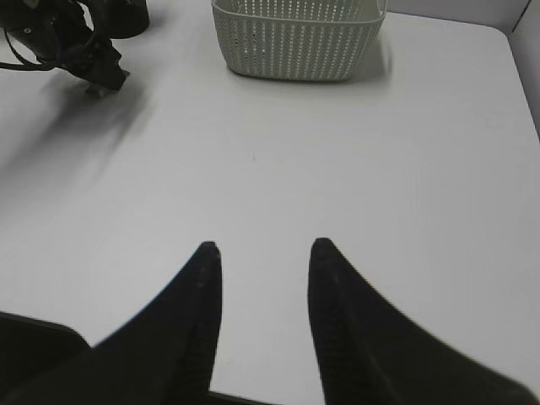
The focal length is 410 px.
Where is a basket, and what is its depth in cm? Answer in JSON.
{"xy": [291, 40], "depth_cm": 48.2}
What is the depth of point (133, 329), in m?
0.076
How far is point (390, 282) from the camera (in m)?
0.373
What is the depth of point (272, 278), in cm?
36.9
